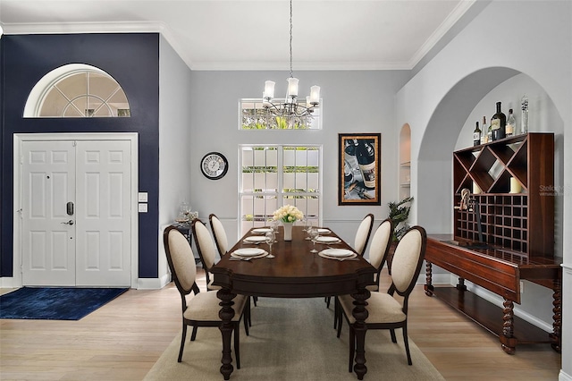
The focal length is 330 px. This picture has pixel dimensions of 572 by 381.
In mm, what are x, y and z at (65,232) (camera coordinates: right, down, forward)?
(-2880, 555, 4285)

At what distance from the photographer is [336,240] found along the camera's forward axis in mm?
3154

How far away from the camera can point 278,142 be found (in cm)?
554

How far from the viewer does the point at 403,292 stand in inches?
92.4

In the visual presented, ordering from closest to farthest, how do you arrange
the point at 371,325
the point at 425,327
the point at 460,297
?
the point at 371,325, the point at 425,327, the point at 460,297

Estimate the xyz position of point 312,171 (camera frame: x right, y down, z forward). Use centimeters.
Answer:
(45, -33, 564)

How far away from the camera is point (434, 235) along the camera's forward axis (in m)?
4.18

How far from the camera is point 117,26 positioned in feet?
13.8

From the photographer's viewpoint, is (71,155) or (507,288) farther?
(71,155)

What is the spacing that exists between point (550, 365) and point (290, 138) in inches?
167

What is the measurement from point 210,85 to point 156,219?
256cm

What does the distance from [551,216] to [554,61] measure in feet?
4.11

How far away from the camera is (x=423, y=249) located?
2.24m

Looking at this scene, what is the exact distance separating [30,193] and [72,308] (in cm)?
178

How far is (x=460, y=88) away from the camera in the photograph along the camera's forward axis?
3.64m

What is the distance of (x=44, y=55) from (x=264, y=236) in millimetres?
3814

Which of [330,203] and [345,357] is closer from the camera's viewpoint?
[345,357]

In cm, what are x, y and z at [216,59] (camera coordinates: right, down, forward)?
(-113, -214, 536)

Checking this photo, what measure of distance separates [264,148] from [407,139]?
2385 mm

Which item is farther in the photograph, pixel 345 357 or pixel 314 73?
pixel 314 73

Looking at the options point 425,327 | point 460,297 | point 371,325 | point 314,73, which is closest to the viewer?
point 371,325

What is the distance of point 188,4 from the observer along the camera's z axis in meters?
3.77

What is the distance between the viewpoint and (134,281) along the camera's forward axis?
4.25 m
